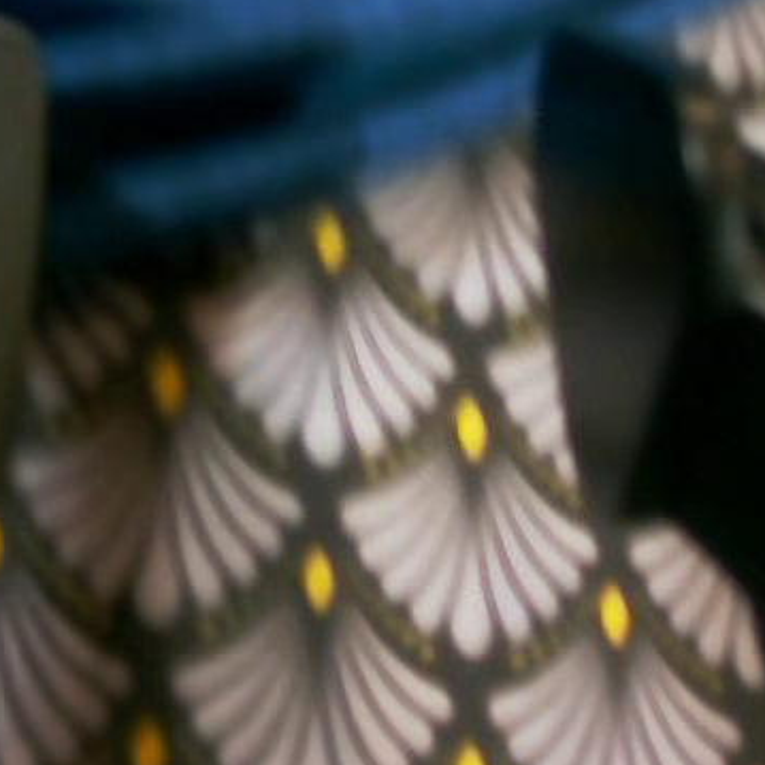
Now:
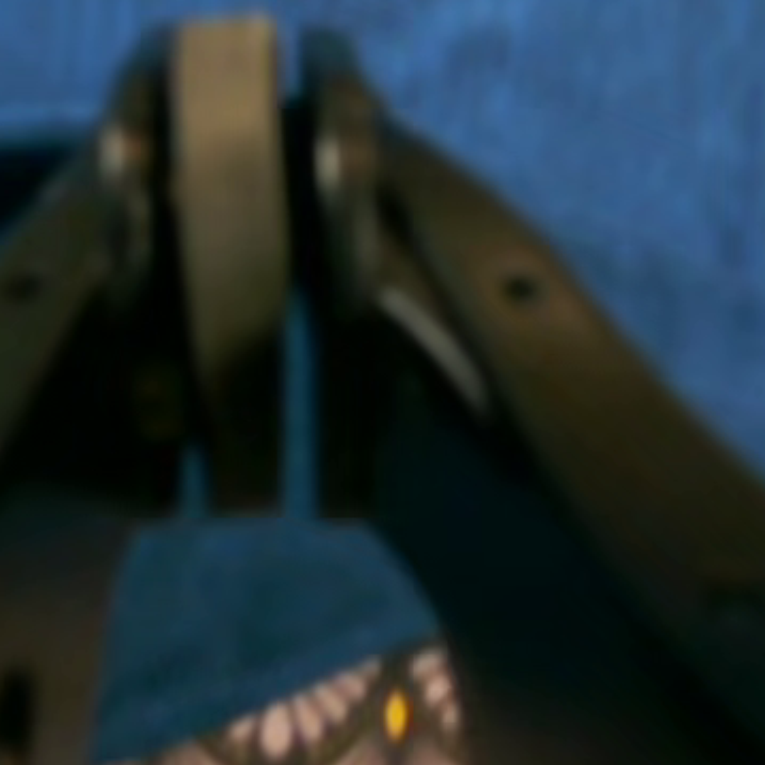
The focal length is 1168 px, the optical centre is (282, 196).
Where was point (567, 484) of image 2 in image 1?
on the gripper
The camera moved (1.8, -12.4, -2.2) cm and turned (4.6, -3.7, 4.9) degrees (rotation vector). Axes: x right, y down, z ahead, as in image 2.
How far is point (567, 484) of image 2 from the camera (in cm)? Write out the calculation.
Match in image 1: it moves with the camera, so can't triangulate
Estimated depth ≈ 6.4 cm
